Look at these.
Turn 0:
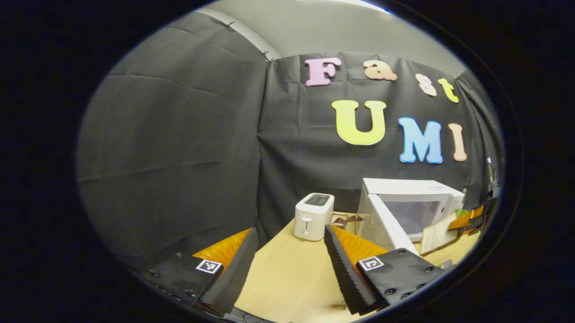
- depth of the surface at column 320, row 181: 86.5 cm
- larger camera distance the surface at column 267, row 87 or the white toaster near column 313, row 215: the surface at column 267, row 87
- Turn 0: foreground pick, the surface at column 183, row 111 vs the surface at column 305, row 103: the surface at column 183, row 111
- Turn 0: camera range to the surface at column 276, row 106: 93.8 cm
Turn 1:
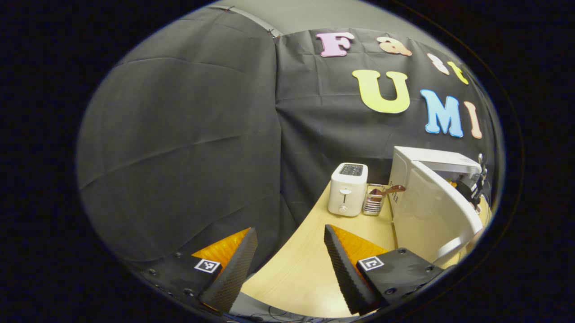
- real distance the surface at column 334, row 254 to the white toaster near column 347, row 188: 41.2 cm
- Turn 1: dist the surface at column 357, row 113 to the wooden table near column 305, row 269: 83.4 cm
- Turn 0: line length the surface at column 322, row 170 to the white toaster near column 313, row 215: 40.8 cm
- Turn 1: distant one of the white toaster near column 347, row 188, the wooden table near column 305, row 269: the white toaster
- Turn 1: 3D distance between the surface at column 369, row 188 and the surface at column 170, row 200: 77.4 cm
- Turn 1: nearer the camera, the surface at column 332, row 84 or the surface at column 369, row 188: the surface at column 369, row 188
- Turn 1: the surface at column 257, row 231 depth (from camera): 74.1 cm
